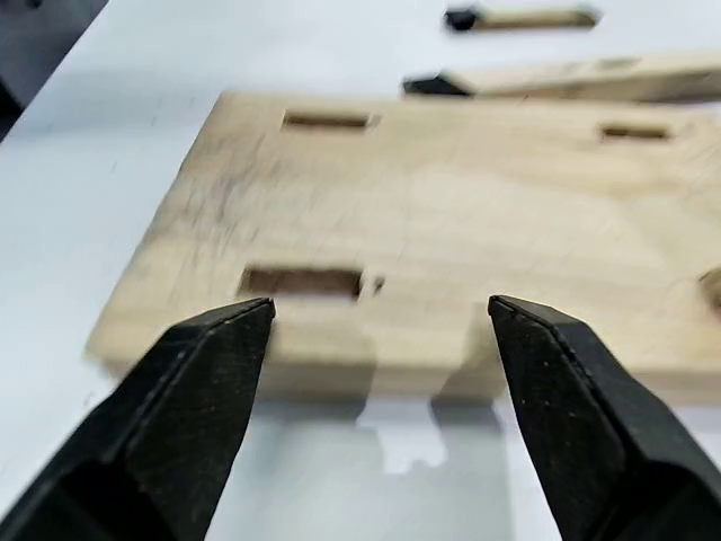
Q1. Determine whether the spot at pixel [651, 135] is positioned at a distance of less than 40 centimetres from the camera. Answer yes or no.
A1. yes

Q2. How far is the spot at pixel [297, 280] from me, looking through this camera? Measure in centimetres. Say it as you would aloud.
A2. eleven centimetres

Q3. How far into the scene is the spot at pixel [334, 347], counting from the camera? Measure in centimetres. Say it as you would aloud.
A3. ten centimetres

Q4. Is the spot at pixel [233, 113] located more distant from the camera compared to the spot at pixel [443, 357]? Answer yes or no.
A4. yes

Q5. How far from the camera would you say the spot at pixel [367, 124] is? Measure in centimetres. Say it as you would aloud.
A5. sixteen centimetres

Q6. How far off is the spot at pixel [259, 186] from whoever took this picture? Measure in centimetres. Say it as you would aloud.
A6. thirteen centimetres

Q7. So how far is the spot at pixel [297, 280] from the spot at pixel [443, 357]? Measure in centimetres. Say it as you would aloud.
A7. five centimetres

